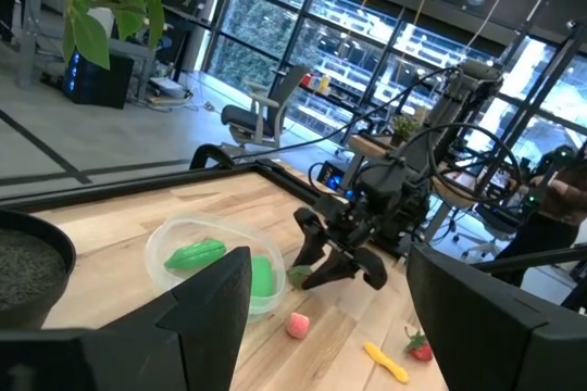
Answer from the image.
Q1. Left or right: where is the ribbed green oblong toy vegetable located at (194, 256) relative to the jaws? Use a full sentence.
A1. The lateral correction needed for the ribbed green oblong toy vegetable located at (194, 256) is to the left.

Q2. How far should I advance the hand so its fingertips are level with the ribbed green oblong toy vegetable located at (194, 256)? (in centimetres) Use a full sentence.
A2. Measured along the approach axis, the fingertips are short of the ribbed green oblong toy vegetable located at (194, 256) by 30.2 centimetres.

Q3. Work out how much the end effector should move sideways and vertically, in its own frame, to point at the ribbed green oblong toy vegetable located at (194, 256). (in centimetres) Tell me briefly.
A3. You'd move 14.0 centimetres to the left and 16.8 centimetres down.

